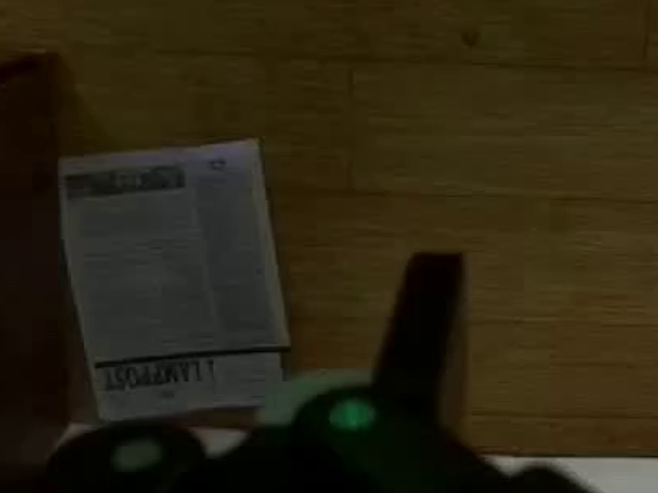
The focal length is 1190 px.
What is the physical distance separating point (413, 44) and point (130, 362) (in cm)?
45.1

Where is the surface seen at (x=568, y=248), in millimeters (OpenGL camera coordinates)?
(242, -2, -1187)

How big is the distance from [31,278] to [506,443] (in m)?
0.505

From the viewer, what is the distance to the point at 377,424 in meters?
0.117

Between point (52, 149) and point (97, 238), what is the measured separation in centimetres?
10.7

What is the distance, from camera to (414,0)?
1123 mm

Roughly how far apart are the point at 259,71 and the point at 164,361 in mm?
329

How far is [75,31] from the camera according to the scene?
1.183m

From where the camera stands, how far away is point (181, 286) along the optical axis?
4.156ft

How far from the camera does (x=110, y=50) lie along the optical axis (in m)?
1.185

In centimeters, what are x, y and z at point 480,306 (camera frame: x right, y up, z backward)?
(15.7, -6.2, -122.4)

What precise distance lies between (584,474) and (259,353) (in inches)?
14.33

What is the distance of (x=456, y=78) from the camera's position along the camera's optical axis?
114.3 centimetres

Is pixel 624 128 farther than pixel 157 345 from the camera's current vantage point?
No

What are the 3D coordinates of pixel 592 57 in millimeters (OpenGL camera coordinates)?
(253, 183, -1117)

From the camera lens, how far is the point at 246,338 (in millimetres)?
1277

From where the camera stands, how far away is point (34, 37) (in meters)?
1.190

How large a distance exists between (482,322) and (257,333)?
233mm

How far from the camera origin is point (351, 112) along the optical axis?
1171 mm
